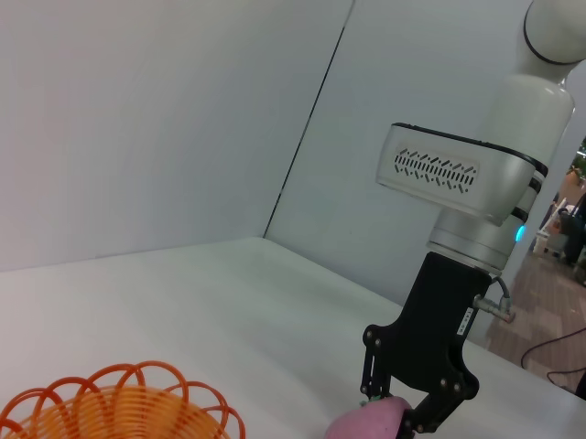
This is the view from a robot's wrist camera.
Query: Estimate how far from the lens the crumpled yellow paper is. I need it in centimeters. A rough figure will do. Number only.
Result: not in frame
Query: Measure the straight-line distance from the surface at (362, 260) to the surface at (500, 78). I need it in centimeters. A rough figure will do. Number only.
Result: 34
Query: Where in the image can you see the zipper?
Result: no zipper visible
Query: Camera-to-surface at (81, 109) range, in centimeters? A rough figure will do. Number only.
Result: 51
